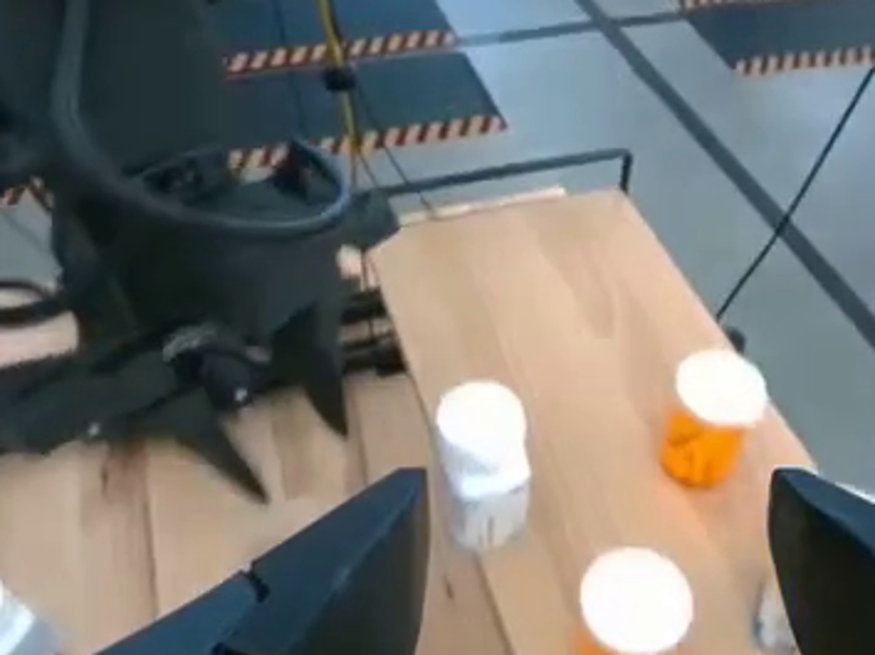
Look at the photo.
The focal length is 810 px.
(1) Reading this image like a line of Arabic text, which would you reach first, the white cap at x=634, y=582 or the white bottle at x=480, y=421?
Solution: The white cap
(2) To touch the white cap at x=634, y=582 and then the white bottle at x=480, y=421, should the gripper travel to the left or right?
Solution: Left
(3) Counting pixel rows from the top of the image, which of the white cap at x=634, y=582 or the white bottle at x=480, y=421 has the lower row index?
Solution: The white bottle
